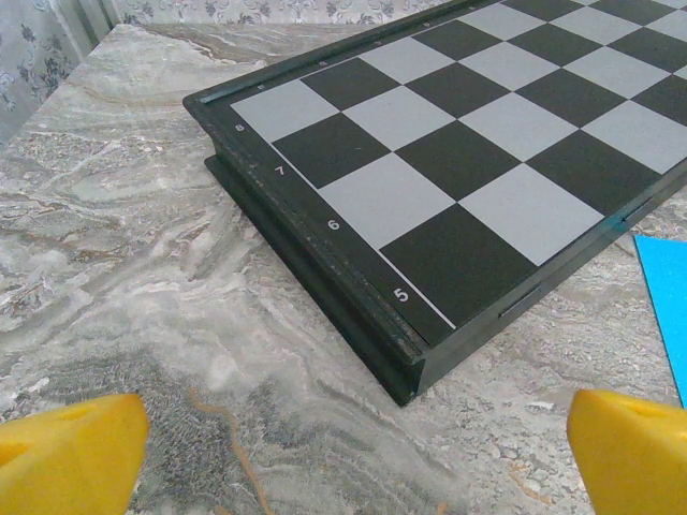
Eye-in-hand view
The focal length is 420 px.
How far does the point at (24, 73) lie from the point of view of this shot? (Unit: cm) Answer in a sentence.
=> The z-distance from the camera to the point at (24, 73) is 34.6 centimeters.
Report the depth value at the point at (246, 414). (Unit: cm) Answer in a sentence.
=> The camera sees the point at (246, 414) at a depth of 15.9 centimeters.
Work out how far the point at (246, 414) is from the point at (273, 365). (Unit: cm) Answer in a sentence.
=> Going straight from the point at (246, 414) to the point at (273, 365) covers 2.1 centimeters.
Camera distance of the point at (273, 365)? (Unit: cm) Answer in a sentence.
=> From where the picture was taken, the point at (273, 365) is about 17.0 centimeters away.
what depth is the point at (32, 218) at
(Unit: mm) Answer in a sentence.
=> Relative to the camera, the point at (32, 218) sits at a depth of 225 millimeters.
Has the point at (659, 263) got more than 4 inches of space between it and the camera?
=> yep
